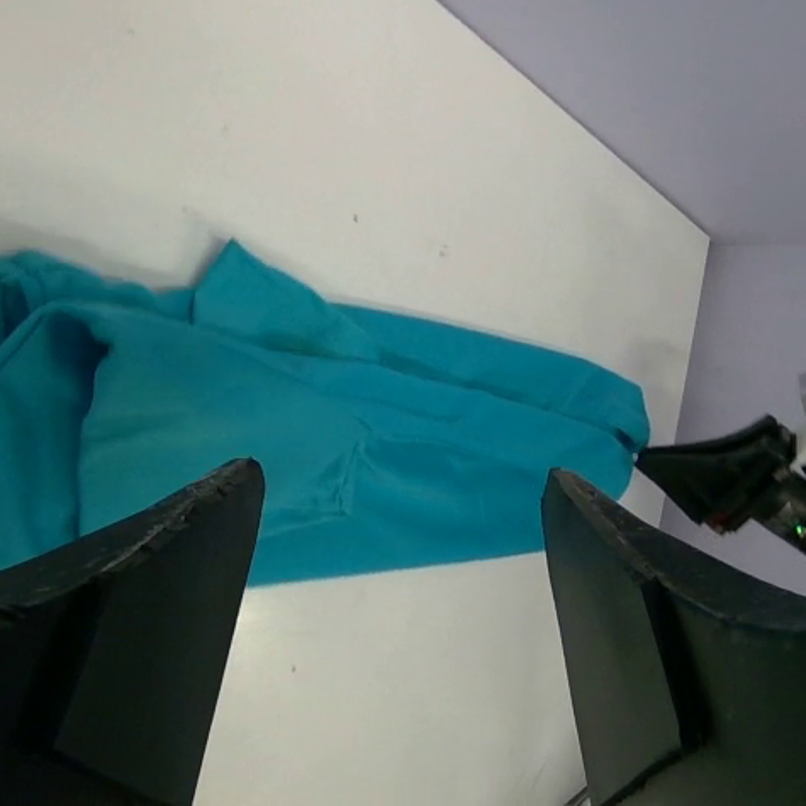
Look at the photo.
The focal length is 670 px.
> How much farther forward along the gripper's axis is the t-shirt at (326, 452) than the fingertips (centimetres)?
Approximately 11.5 centimeters.
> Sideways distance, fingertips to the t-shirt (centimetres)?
4.5 centimeters left.
